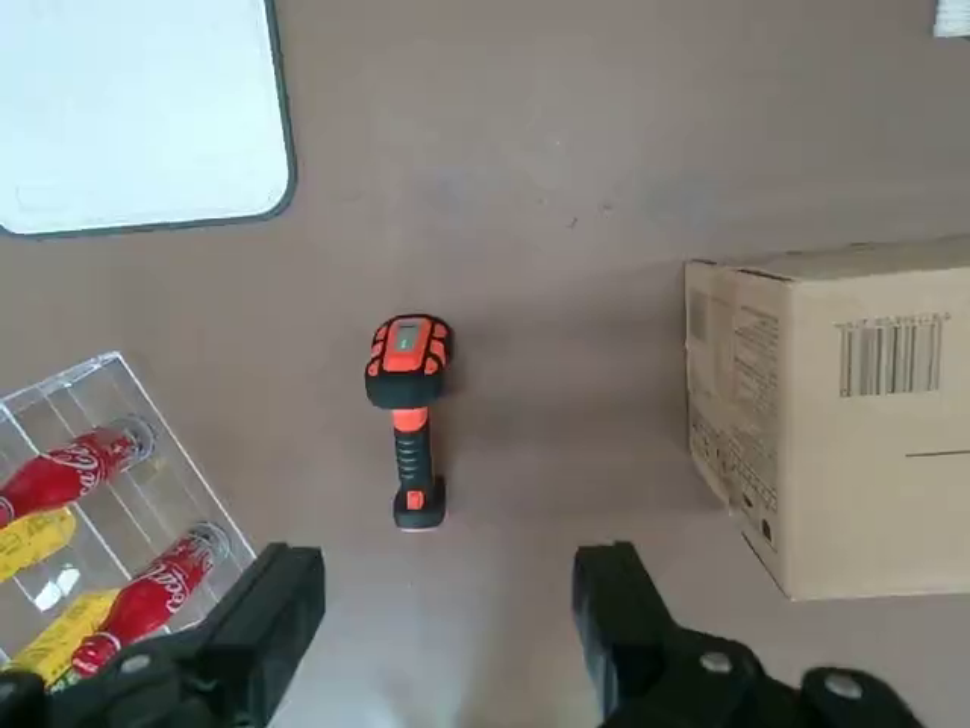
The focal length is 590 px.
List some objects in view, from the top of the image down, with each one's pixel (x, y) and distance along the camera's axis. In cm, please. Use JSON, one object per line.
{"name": "orange black power drill", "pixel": [411, 355], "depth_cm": 51.0}
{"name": "brown cardboard box", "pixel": [829, 392], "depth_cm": 33.3}
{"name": "red soda bottle", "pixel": [52, 480], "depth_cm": 49.6}
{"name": "clear plastic bin", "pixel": [128, 520], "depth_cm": 63.7}
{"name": "red soda bottle", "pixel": [143, 607], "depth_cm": 51.8}

